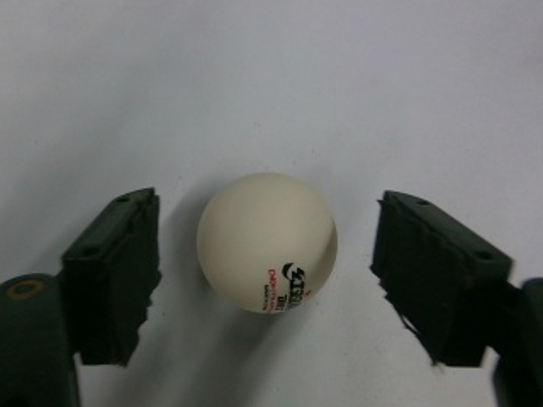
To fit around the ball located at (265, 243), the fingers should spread 0.04 m.
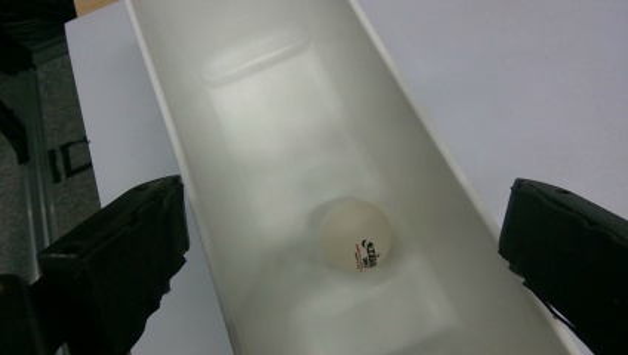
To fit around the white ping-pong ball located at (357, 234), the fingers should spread 0.04 m.
